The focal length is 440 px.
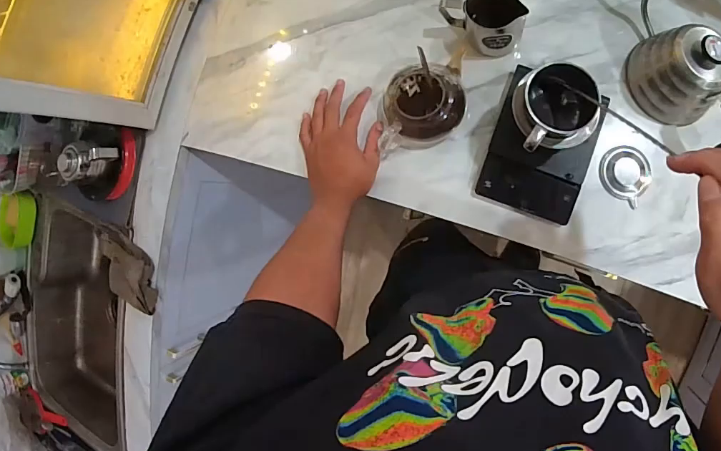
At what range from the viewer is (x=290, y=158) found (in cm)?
64.7

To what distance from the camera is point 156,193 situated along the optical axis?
0.729 metres

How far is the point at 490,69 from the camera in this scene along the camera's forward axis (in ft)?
1.804

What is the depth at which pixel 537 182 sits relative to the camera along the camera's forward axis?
20.80 inches

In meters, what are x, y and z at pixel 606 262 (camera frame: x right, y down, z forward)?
(0.329, 0.045, 0.526)

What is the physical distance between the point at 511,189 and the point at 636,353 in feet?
0.951

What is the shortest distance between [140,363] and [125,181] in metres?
0.341

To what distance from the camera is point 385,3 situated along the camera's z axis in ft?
1.993

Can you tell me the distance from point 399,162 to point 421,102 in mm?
90

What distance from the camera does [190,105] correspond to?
2.288 ft

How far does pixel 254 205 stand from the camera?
1.052 m

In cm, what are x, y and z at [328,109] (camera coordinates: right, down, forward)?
(-4.8, -16.2, 60.3)

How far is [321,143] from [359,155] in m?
0.056

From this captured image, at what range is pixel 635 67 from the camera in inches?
18.94

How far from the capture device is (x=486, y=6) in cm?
47.3

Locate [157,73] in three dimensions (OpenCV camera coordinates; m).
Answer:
(-0.353, -0.259, 0.658)

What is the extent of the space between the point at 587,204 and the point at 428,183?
215 mm

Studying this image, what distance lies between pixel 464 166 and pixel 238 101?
37.4 cm
